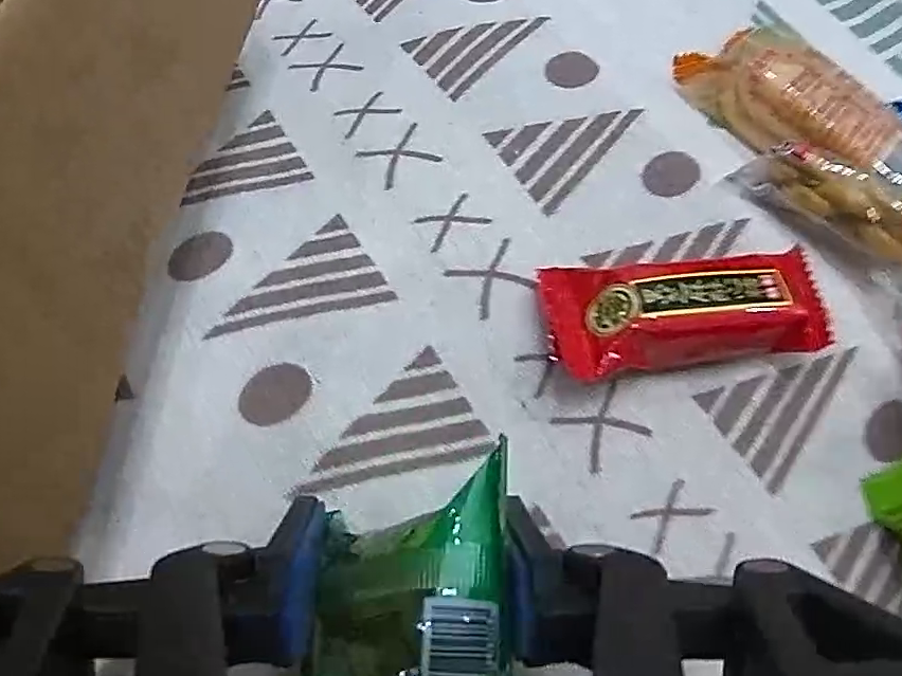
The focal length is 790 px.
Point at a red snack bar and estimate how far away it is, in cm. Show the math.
Position in the image: (644, 316)
Opposite edges: (680, 262), (689, 365)
Apparent size = sqrt((689 - 680)^2 + (365 - 262)^2) = 103 px
Physical size ≈ 2.4 cm
Depth = focal length * physical size / apparent size = 790 * 2.4 / 103 = 18.4 cm
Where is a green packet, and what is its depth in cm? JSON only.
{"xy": [409, 632], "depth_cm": 11.7}
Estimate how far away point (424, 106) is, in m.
0.226
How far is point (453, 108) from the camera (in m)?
0.225
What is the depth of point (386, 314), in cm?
19.3
